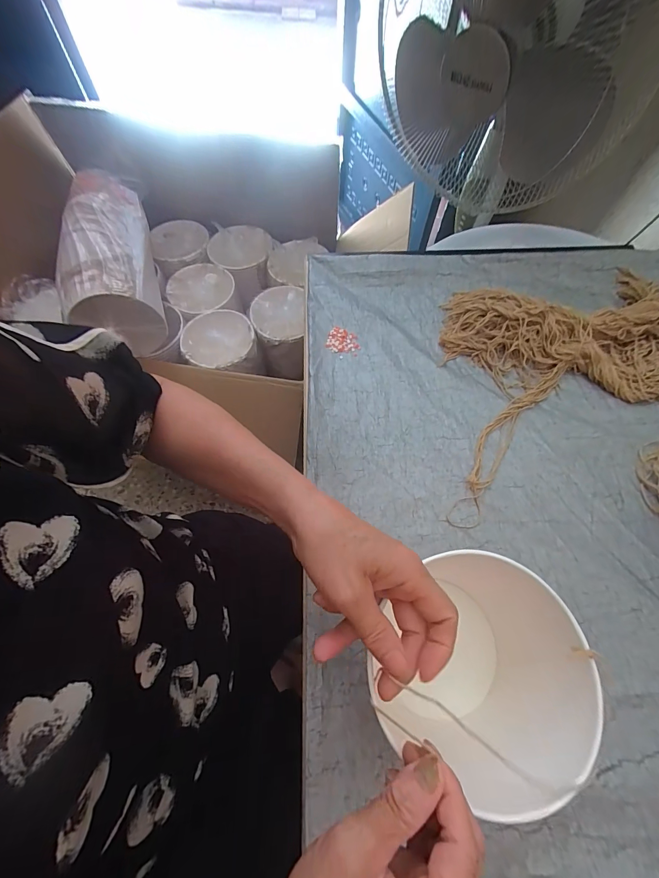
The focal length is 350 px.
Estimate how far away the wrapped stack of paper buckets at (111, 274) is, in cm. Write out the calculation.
Edge pixels: (100, 172), (136, 356)
True size ≈ 38.3 cm
Apparent size = √((136 - 100)² + (356 - 172)²) = 187 px
Distance = focal length · true size / apparent size = 350 · 38.3 / 187 = 71.7 cm
